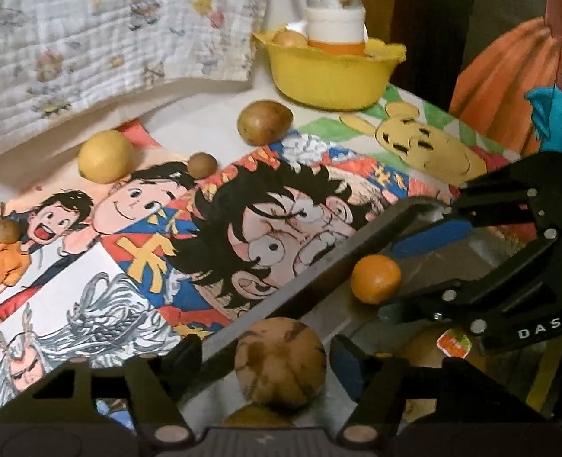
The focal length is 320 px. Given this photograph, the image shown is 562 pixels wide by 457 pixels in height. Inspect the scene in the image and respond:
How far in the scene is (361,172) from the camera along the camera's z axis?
1.071ft

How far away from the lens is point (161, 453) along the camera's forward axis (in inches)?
1.82

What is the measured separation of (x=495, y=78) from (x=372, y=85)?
1.275ft

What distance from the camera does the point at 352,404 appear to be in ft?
0.538

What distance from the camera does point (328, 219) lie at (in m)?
0.278

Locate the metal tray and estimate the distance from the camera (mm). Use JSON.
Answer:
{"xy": [306, 283], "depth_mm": 213}

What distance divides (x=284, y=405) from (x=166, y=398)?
0.090 meters

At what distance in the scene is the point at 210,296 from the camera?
218 mm

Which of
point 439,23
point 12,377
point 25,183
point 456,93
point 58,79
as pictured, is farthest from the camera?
point 456,93

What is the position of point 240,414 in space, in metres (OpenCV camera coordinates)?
(-0.018, 0.086, 0.130)

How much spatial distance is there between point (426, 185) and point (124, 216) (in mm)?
297

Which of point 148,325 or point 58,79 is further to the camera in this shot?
point 58,79

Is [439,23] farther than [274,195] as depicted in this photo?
Yes

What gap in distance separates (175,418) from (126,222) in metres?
0.243

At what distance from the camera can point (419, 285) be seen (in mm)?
228

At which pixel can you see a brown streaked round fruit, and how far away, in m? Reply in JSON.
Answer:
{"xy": [280, 370], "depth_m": 0.141}

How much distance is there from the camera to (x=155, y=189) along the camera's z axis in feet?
0.988

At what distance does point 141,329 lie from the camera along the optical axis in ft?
0.633

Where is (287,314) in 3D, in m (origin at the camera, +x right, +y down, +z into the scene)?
(0.004, 0.055, 0.201)
